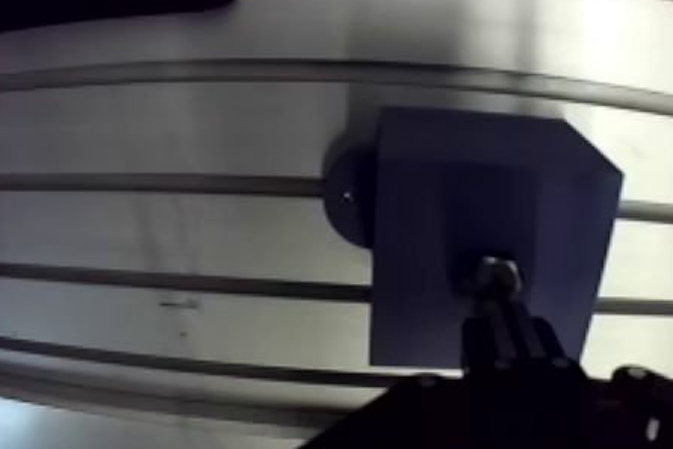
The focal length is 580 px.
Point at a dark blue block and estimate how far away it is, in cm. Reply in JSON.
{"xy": [498, 185], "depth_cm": 16.7}
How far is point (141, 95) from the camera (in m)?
0.22
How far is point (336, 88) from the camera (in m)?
0.22
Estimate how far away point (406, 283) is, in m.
0.18
